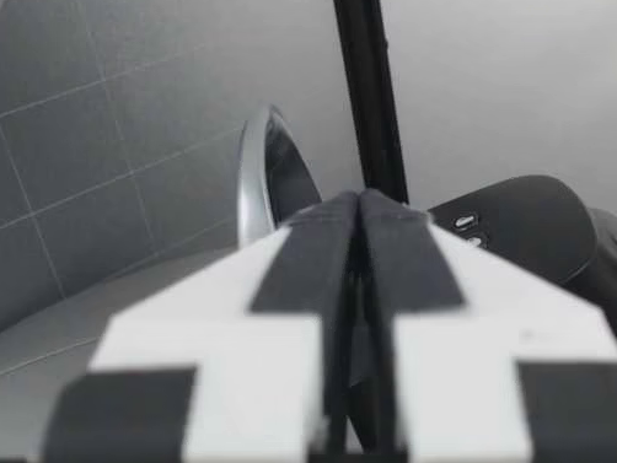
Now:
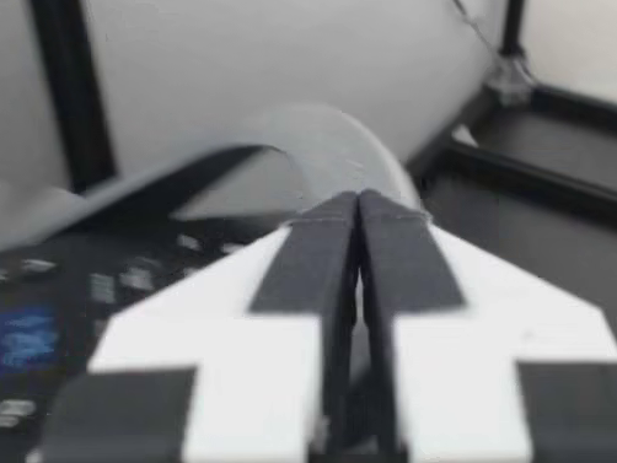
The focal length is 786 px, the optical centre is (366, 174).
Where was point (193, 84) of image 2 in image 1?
[471, 175]
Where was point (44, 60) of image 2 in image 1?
[359, 154]
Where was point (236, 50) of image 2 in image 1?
[508, 147]
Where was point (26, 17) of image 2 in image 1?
[347, 121]
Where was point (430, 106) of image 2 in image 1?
out of view
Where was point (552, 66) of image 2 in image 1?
out of view
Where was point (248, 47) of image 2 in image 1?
[519, 144]
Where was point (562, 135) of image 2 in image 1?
out of view
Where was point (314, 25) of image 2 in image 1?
[577, 124]
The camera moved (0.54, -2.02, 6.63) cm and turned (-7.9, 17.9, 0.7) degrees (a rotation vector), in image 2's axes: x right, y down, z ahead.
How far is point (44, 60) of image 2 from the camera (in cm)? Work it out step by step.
In image 1: (359, 154)
Lens distortion: small
With the camera's turn undone = (359, 154) rotated by (7.9, -17.9, -0.7) degrees = (101, 41)
Parallax in x = 101 - 44 = 57 px
Pixels from centre = 101 - 366 = -265 px
Depth = (focal length × move right - pixels from centre × move ahead) / parallax = (786 × 0.54 - (-265) × 6.63) / 57 = (424.44 - (-1756.95)) / 57 = 2181.39 / 57 = 38.3 cm
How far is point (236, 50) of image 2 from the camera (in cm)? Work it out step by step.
In image 1: (508, 147)
Lens distortion: small
With the camera's turn undone = (508, 147) rotated by (7.9, -17.9, -0.7) degrees = (259, 37)
Parallax in x = 259 - 236 = 23 px
Pixels from centre = 259 - 366 = -107 px
Depth = (focal length × move right - pixels from centre × move ahead) / parallax = (786 × 0.54 - (-107) × 6.63) / 23 = (424.44 - (-709.41)) / 23 = 1133.85 / 23 = 49.3 cm
